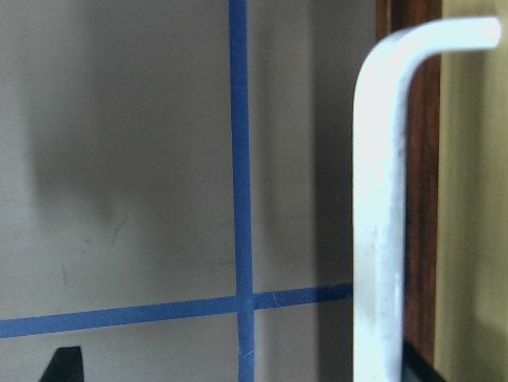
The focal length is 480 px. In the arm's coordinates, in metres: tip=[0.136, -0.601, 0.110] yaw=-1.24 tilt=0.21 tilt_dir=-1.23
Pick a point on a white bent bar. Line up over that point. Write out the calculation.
White bent bar: at (390, 64)
Where the gripper would land: (170, 262)
Gap right in the image ≈ 0.039 m
Gap up in the image ≈ 0.091 m
Image right, in the arm's axes = (cos(yaw), sin(yaw)) = (cos(-1.24), sin(-1.24)) = (0.325, -0.946)
Image up, in the arm's axes = (-sin(yaw), cos(yaw)) = (0.946, 0.325)
Move = gap right × image right + gap up × image up = 0.039 × (0.325, -0.946) + 0.091 × (0.946, 0.325) = (0.099, -0.007) m
New position = tip + move = (0.136, -0.601) + (0.099, -0.007) = (0.235, -0.608) m
Length of the move = √(0.099² + (-0.007)²) = 0.099 m
Lined up before the move (within 0.02 m)? 0.099 ≥ 0.02, so no
